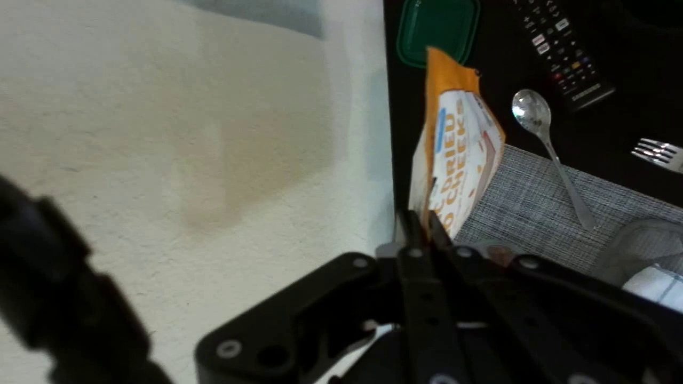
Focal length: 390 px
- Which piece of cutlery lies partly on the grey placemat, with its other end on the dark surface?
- The metal spoon.
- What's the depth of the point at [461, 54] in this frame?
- approx. 17.8 inches
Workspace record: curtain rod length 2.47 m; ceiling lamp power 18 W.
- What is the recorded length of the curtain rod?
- 2.47 m
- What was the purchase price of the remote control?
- The price of the remote control cannot be determined from the photo.
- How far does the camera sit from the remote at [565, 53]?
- approx. 15.9 inches
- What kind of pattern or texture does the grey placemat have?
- The grey placemat has a fine woven texture.
